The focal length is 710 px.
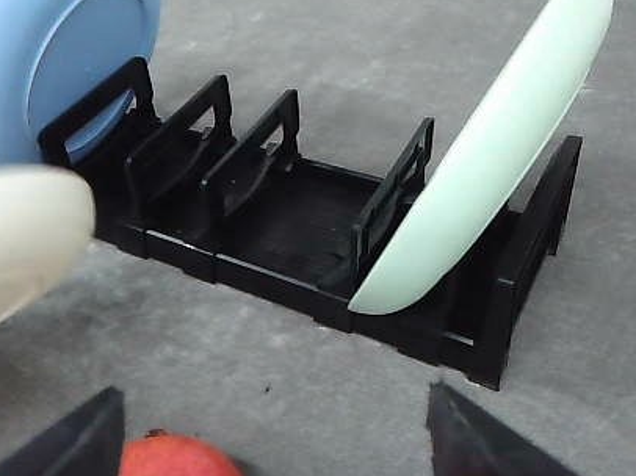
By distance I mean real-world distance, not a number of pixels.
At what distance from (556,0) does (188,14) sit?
1.635 feet

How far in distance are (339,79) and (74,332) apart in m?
0.30

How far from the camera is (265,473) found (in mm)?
338

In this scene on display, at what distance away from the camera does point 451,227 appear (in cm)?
27.5

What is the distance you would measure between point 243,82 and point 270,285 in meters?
0.25

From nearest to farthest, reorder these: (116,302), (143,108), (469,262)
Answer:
(469,262) < (116,302) < (143,108)

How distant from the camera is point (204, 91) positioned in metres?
0.45

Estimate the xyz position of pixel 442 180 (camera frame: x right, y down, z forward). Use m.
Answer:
(0.045, -0.021, 0.262)

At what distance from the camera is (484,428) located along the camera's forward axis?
0.11 meters

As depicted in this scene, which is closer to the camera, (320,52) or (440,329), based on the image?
(440,329)

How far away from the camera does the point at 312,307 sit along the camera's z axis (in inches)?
15.71

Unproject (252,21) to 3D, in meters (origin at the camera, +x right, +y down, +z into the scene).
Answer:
(-0.062, -0.207, 0.674)

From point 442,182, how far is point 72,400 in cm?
23.6

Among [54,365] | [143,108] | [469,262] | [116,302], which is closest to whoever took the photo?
[469,262]

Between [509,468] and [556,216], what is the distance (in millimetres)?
334

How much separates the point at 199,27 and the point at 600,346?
46.9 cm

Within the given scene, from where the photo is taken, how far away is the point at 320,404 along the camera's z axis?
1.194 ft

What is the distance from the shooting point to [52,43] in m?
0.39

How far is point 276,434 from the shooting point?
353 millimetres

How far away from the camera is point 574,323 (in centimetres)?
39.1

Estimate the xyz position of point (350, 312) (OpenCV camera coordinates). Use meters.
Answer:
(0.017, 0.040, 0.384)

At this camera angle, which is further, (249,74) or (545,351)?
(249,74)

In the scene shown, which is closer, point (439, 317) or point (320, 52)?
point (439, 317)
